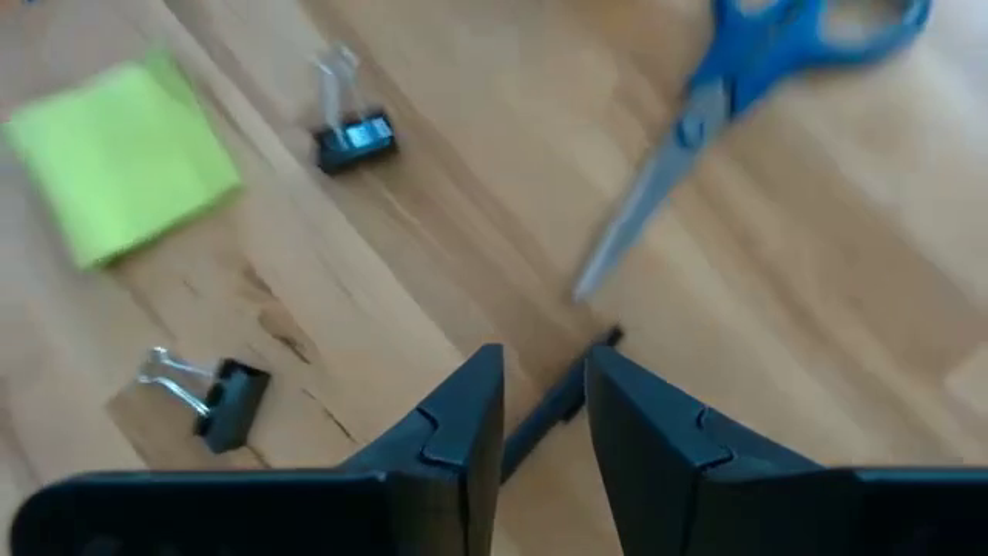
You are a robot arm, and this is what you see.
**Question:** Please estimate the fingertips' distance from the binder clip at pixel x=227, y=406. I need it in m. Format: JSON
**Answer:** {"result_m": 0.152}

